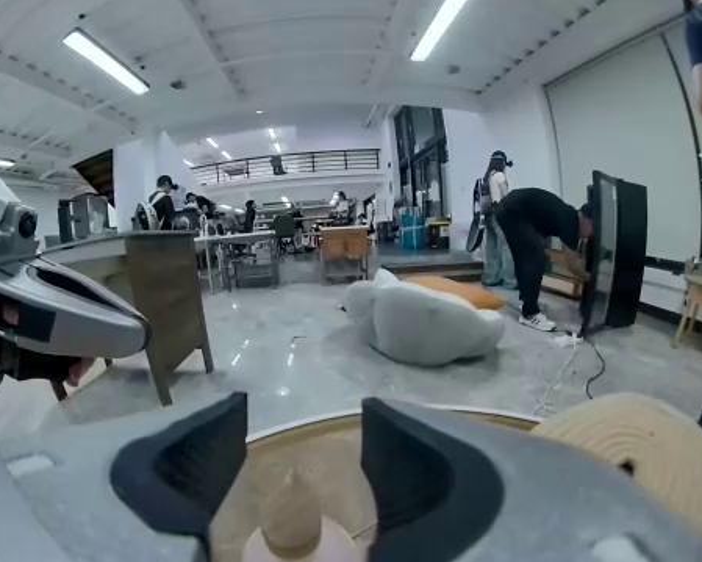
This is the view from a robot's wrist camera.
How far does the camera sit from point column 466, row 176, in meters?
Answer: 4.29 m
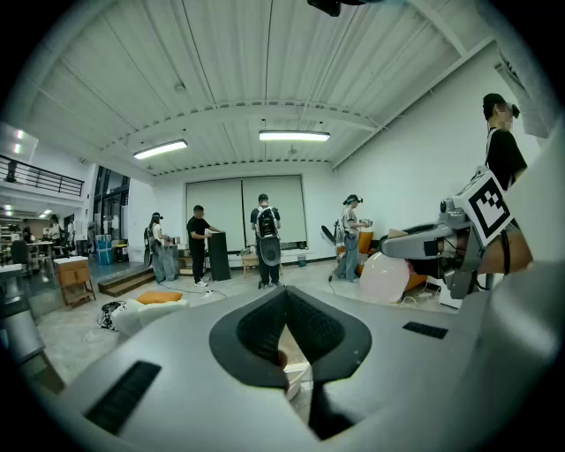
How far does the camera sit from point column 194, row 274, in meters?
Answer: 2.46 m
